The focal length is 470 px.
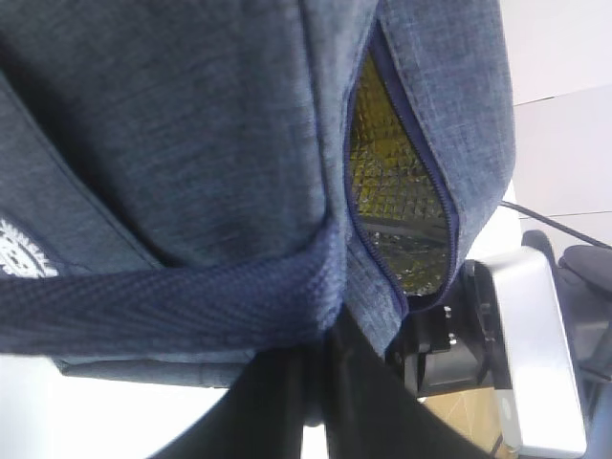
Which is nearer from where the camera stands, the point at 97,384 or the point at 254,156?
the point at 254,156

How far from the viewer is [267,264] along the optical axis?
94mm

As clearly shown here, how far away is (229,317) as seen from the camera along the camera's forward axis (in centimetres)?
9.1

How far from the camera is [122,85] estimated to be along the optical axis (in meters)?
0.089

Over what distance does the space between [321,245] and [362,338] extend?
0.022 m

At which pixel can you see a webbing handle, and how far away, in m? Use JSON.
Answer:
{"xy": [163, 310], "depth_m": 0.091}

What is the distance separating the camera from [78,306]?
91mm

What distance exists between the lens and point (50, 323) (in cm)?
9.0

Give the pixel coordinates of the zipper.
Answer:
(436, 174)

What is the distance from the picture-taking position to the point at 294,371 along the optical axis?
0.085 meters

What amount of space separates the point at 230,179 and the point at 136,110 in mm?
22

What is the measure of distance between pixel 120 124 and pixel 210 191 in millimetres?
22

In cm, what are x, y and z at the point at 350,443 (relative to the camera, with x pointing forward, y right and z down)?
(6.4, 0.6, 3.1)

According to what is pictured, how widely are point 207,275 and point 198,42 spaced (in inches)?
1.73

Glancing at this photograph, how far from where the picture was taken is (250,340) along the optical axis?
92 mm

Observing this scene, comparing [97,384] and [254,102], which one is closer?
[254,102]

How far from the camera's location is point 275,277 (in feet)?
0.304

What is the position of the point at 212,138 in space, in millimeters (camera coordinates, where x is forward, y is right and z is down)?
(90, -18, -14)

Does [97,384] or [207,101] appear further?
[97,384]
